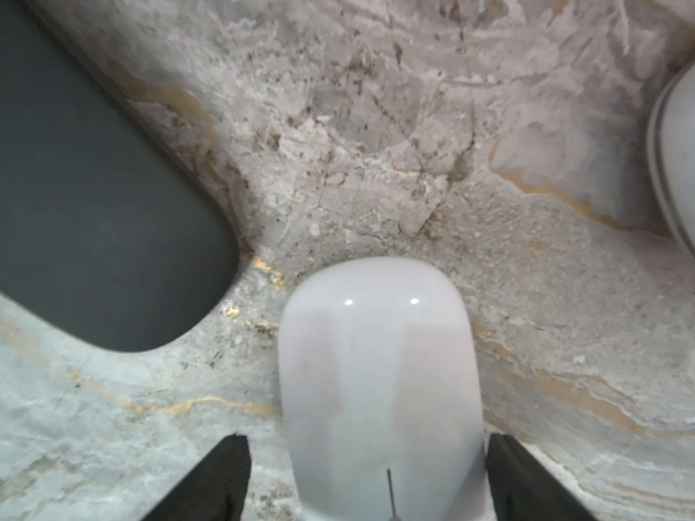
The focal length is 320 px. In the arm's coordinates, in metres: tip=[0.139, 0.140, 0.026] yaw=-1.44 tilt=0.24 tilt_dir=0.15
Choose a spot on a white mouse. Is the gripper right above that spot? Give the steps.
White mouse: pixel (377, 357)
Going straight down, the gripper lands at: (374, 452)
Gap right in the image ≈ 0.001 m
Gap up in the image ≈ 0.028 m
Image right, in the arm's axes = (cos(yaw), sin(yaw)) = (cos(-1.44), sin(-1.44)) = (0.130, -0.991)
Image up, in the arm's axes = (-sin(yaw), cos(yaw)) = (0.991, 0.130)
Move = gap right × image right + gap up × image up = 0.001 × (0.130, -0.991) + 0.028 × (0.991, 0.130) = (0.028, 0.003) m
Target = tip + move = (0.139, 0.140) + (0.028, 0.003) = (0.167, 0.143) m
Length of the move = √(0.028² + 0.003²) = 0.028 m
Lined up (within 0.02 m)? 0.028 ≥ 0.02, so no
